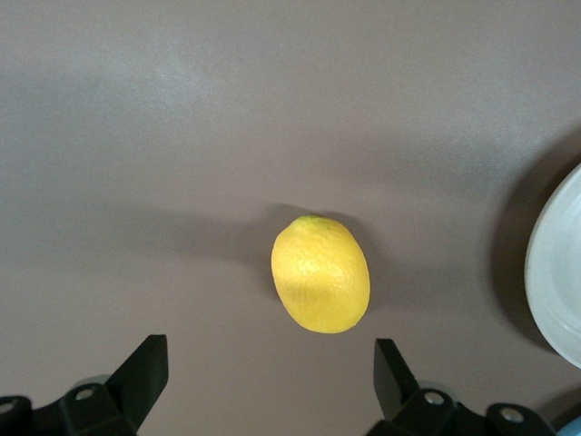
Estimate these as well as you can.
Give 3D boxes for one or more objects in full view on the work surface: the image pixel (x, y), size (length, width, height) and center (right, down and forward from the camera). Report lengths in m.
yellow lemon: [320, 272]; [0.075, 0.057, 0.060]; [0.021, 0.033, 0.241] m

